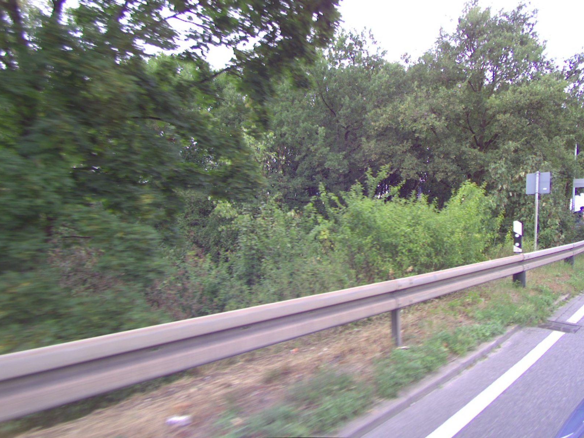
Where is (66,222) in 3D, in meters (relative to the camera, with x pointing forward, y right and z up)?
(4.43, -2.68, -0.04)

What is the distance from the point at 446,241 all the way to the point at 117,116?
675 cm

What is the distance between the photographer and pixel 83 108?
4.55 m

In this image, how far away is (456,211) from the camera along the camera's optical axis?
8.90 metres

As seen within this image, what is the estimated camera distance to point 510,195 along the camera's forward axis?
12.4 m

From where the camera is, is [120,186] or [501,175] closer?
[120,186]

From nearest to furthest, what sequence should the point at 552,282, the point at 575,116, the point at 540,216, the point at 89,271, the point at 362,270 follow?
1. the point at 552,282
2. the point at 362,270
3. the point at 540,216
4. the point at 575,116
5. the point at 89,271

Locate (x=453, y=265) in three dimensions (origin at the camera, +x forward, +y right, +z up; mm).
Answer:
(9764, 4434, -1237)

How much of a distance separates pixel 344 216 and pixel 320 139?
295 inches

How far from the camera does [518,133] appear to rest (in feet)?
45.0

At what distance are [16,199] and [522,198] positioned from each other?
13.0 m

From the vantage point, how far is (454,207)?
889 centimetres

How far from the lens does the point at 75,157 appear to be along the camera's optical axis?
4477 mm

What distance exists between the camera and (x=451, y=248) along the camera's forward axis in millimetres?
8380

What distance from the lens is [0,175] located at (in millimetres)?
3767

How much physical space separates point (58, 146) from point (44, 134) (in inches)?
13.3

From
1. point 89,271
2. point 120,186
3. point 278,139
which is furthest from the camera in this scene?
point 278,139

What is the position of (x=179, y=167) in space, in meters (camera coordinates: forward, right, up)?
(6.05, -1.85, 0.82)

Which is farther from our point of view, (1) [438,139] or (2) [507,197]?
(1) [438,139]

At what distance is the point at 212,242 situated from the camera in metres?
23.1

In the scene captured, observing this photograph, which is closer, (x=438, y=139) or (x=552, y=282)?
(x=552, y=282)

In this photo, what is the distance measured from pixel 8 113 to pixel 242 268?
269 inches

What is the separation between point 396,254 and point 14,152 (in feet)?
23.1
